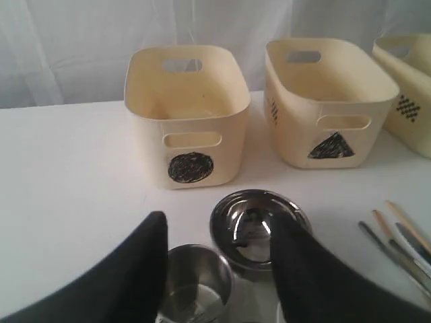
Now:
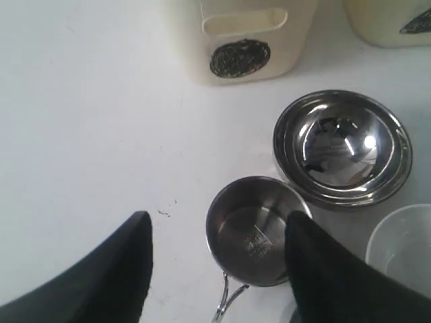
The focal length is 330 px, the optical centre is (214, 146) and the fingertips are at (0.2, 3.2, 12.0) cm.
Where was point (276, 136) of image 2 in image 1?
[212, 219]
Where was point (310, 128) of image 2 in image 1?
[239, 216]
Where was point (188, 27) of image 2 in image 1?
[152, 140]
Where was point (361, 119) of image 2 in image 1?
[273, 208]
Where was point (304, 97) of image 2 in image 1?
[234, 193]
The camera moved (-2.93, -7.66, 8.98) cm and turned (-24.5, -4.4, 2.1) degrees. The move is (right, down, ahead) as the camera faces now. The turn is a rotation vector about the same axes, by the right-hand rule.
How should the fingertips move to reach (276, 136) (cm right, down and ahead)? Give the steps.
Match in image 1: (212, 219)
Lens distortion: small
Corrected for the turn = (212, 219) rotated by (24.5, 4.4, -2.1) degrees = (238, 75)
Parallax in y = 75 - 136 = -61 px
Pixels from centre = 75 - 146 = -71 px
Depth = (focal length × move down - pixels from centre × move ahead) / parallax = (330 × (-7.66) - (-71) × 8.98) / (-61) = (-2527.8 - (-637.58)) / (-61) = -1890.22 / (-61) = 31.0 cm
Right of the camera = (x - centre x) × depth / focal length = (276 - 214) × 31.0 / 330 = 5.8 cm
Down from the camera = (y - centre y) × depth / focal length = (136 - 146) × 31.0 / 330 = -0.9 cm
From the fingertips = (right, down, depth) - fingertips = (5.8, -0.9, 31.0) - (0.2, 3.2, 12.0) = (5.6, -4.1, 19.0) cm
Between the fingers? no
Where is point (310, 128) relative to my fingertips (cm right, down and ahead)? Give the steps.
Match in image 1: (239, 216)
Lens distortion: small
Corrected for the turn = (239, 216) rotated by (24.5, 4.4, -2.1) degrees = (265, 71)
Parallax in y = 71 - 128 = -57 px
Pixels from centre = 71 - 146 = -75 px
Depth = (focal length × move down - pixels from centre × move ahead) / parallax = (330 × (-7.66) - (-75) × 8.98) / (-57) = (-2527.8 - (-673.5)) / (-57) = -1854.3 / (-57) = 32.5 cm
Right of the camera = (x - centre x) × depth / focal length = (310 - 214) × 32.5 / 330 = 9.5 cm
Down from the camera = (y - centre y) × depth / focal length = (128 - 146) × 32.5 / 330 = -1.8 cm
From the fingertips = (right, down, depth) - fingertips = (9.5, -1.8, 32.5) - (0.2, 3.2, 12.0) = (9.3, -5.0, 20.5) cm
Between the fingers? no
